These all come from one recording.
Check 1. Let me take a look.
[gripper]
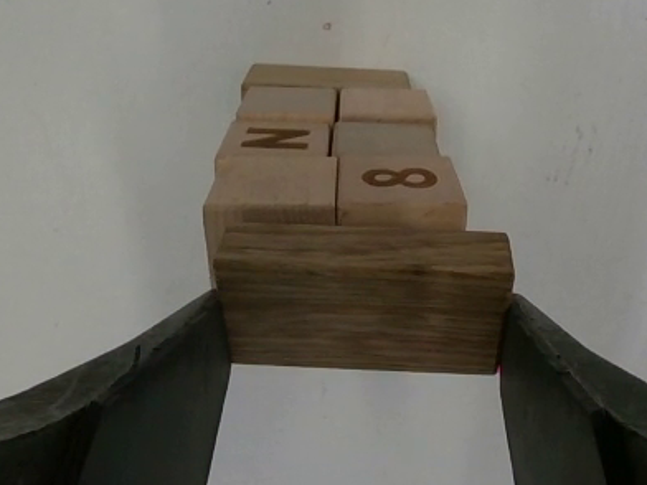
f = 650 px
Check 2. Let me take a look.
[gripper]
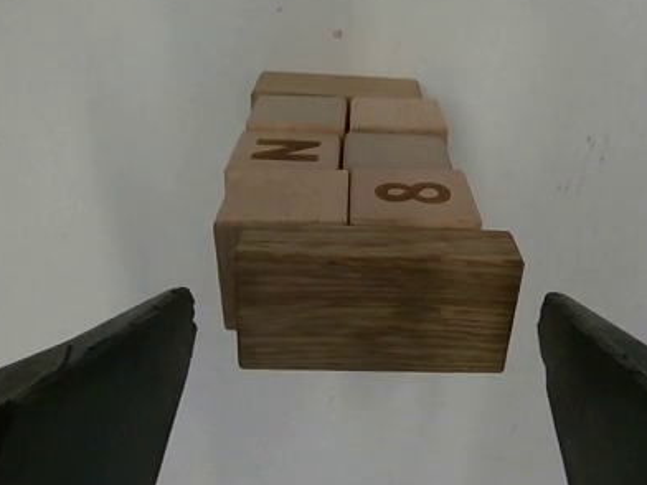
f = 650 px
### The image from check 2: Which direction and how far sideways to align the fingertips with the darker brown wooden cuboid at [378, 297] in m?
0.003 m to the right

